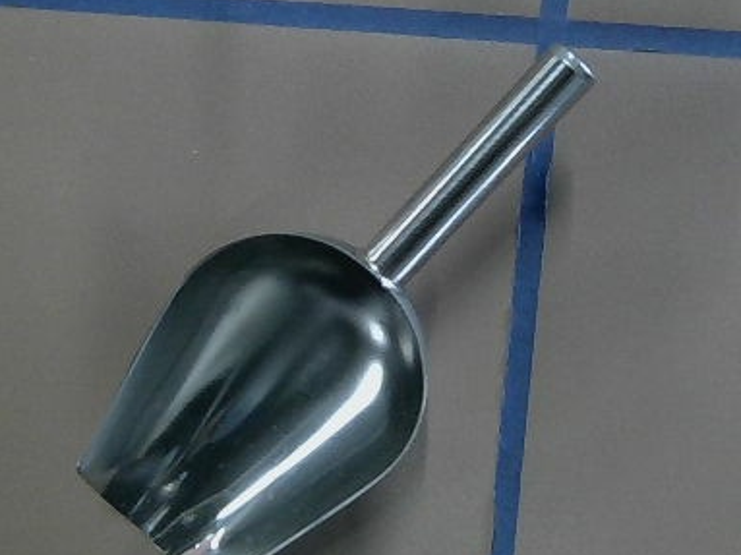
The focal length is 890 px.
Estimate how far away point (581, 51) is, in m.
0.337
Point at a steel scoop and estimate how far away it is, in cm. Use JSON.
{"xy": [273, 393], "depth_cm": 32.2}
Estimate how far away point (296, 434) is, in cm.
32.3
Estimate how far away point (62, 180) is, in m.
0.354
